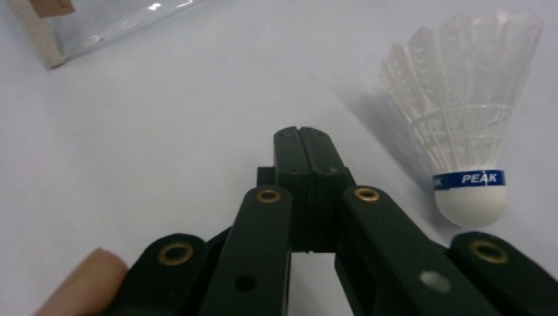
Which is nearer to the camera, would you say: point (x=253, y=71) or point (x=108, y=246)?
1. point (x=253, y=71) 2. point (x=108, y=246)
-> 2
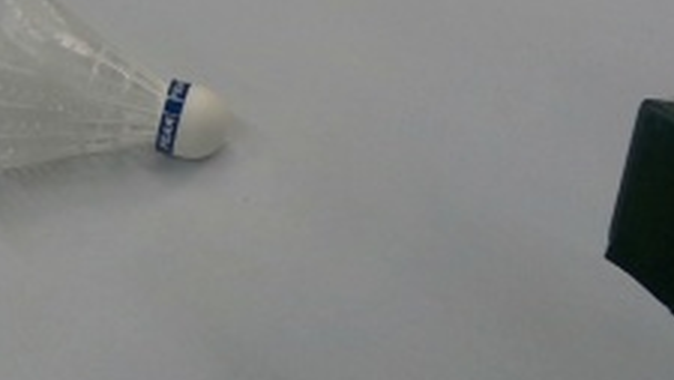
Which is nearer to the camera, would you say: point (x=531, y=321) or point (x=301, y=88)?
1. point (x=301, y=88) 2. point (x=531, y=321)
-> 2
